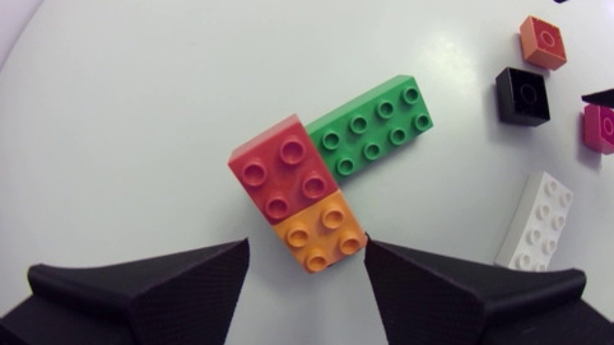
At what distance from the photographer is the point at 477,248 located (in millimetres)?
152

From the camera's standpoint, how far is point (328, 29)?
0.181 m

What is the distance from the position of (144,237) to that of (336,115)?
0.160 m

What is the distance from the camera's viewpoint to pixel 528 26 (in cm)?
14.5

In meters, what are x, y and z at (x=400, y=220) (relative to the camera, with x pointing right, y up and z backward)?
(0.055, -0.028, -0.161)

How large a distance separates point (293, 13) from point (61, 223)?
28.2 centimetres

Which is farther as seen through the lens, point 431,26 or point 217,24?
point 217,24

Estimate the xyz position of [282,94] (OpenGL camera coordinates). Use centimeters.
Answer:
(-1.6, 5.0, -18.0)

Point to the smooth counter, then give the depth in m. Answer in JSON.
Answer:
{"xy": [142, 116], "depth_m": 0.197}

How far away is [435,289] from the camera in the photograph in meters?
0.069

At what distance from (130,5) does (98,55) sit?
0.060 meters

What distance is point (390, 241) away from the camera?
0.528 feet

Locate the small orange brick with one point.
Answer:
[544,40]

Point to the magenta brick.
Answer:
(601, 126)

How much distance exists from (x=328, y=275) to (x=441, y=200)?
81 millimetres

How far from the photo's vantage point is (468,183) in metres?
0.157

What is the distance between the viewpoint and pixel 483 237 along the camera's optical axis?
0.152 m

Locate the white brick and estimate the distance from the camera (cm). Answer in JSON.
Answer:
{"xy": [538, 222], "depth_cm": 13.0}

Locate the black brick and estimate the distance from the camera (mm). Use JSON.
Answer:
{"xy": [522, 94], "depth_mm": 137}

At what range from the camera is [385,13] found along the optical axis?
0.580 ft

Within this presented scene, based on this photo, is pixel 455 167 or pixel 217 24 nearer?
pixel 455 167

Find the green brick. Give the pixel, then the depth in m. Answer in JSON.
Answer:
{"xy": [372, 125], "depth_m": 0.143}
